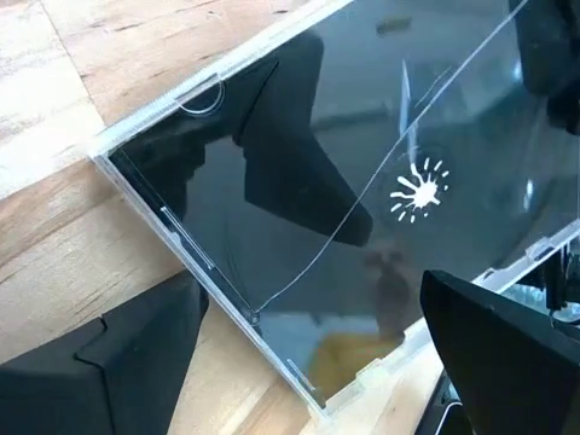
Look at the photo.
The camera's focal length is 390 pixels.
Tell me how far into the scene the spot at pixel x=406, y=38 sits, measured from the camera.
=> 0.139 m.
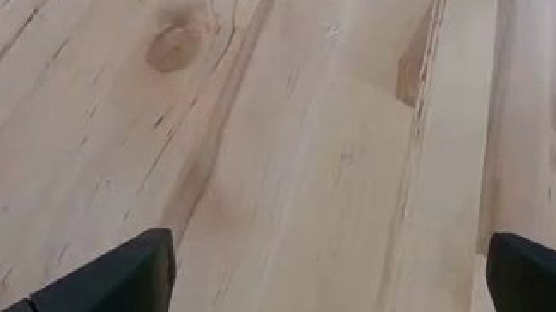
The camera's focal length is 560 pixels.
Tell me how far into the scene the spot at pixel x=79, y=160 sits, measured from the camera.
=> 0.184 m.
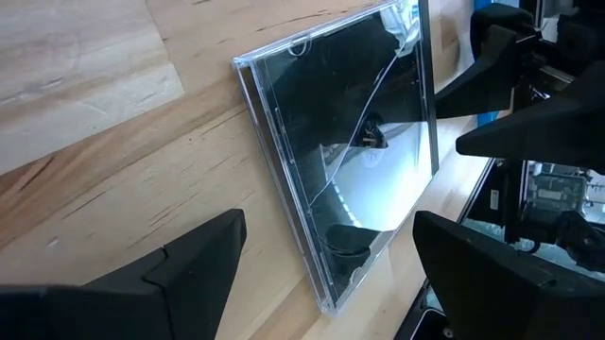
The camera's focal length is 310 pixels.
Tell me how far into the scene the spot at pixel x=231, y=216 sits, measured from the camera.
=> 0.098 m.
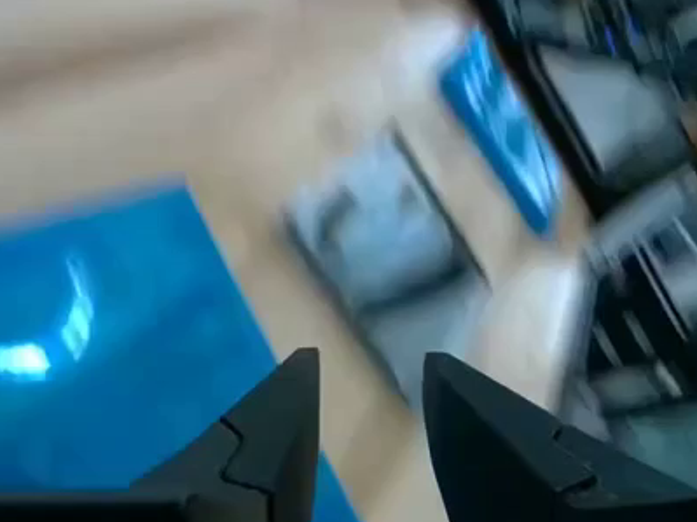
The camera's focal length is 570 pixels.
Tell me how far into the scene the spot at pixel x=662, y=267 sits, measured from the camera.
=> 0.745 m.
